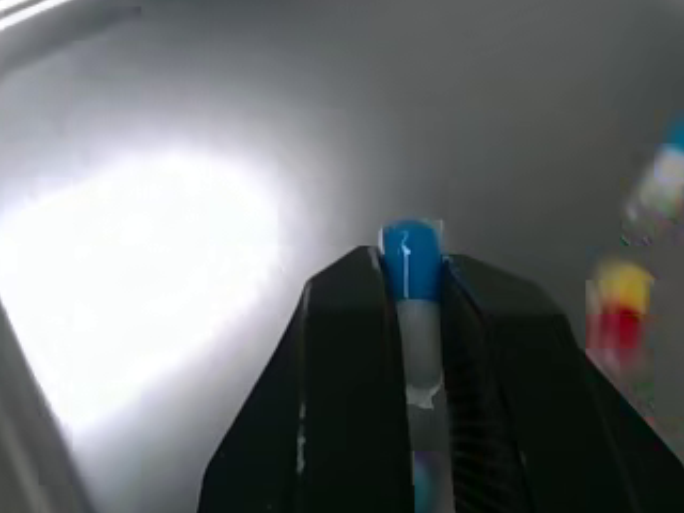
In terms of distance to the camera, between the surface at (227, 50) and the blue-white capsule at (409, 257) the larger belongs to the surface at (227, 50).
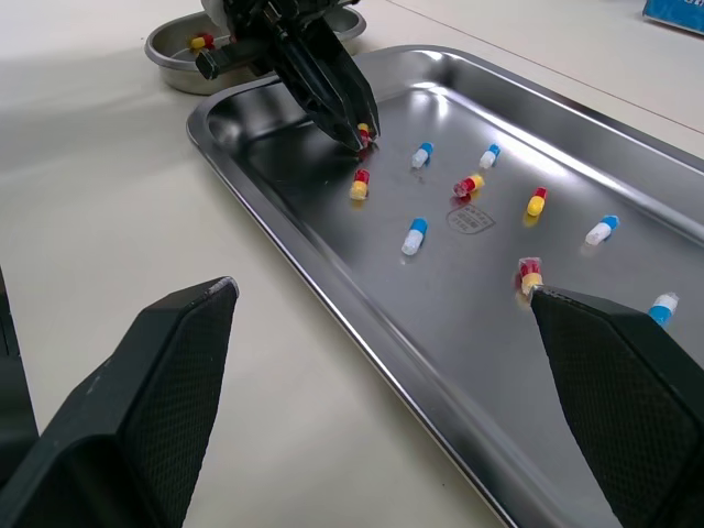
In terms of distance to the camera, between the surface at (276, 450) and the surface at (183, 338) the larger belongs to the surface at (276, 450).
